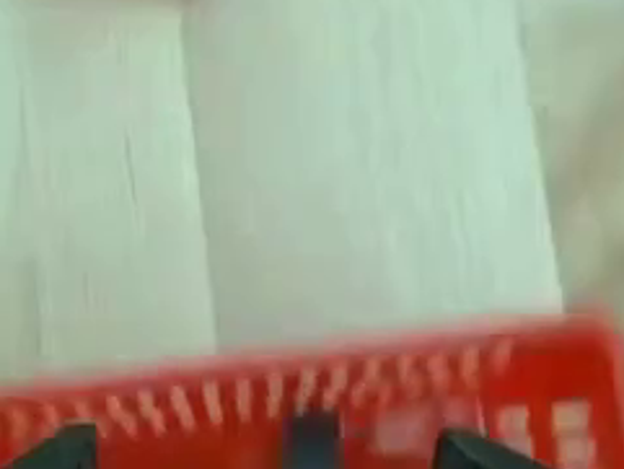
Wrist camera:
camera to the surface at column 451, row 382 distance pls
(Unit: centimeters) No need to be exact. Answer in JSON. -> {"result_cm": 21}
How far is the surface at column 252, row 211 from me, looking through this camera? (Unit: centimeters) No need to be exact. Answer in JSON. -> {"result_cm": 23}
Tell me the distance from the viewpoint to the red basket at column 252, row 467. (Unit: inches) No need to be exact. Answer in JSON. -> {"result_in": 8}
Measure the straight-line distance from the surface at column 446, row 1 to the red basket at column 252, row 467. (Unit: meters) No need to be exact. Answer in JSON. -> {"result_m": 0.14}
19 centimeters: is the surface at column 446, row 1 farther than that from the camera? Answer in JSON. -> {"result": true}
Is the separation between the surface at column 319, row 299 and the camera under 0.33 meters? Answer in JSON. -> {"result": true}
